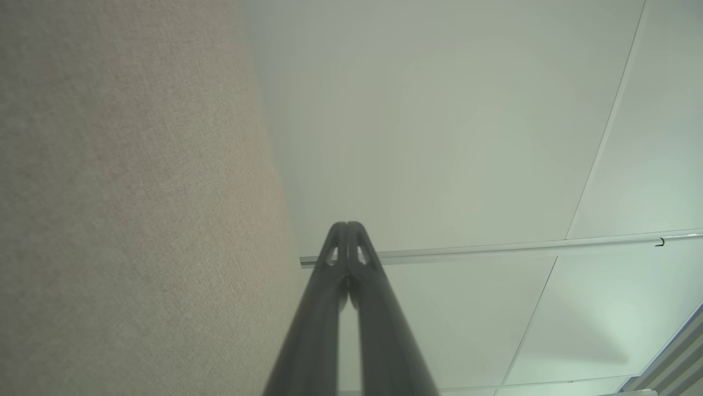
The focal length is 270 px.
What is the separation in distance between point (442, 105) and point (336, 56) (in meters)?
0.307

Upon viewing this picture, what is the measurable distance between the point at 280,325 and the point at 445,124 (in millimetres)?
653

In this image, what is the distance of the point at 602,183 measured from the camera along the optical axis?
0.785 m

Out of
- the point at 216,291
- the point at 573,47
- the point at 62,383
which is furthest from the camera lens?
the point at 573,47

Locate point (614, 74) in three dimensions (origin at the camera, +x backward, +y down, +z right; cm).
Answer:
(-64.6, -34.4, 66.9)

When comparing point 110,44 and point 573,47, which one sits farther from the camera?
point 573,47

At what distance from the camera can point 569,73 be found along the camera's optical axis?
65.6cm

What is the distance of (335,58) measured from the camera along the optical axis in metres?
0.676

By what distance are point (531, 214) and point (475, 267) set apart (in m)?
0.268

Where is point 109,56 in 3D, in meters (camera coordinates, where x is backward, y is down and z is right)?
(-0.149, -0.090, -0.143)

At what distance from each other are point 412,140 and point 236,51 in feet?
1.797

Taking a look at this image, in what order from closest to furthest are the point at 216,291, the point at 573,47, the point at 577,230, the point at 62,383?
1. the point at 62,383
2. the point at 216,291
3. the point at 573,47
4. the point at 577,230

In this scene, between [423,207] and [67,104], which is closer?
[67,104]

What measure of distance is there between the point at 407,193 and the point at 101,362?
31.64 inches

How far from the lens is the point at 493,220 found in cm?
88.7

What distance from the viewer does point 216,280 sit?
0.246 m

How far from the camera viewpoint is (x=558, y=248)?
35.92 inches

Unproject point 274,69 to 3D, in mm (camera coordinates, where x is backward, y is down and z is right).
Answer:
(-687, -362, -199)

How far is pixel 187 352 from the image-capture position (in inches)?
8.11

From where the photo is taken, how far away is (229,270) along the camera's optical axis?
10.50 inches

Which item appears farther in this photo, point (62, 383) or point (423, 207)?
point (423, 207)

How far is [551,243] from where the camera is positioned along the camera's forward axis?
35.59 inches

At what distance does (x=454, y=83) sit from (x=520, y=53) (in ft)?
0.546
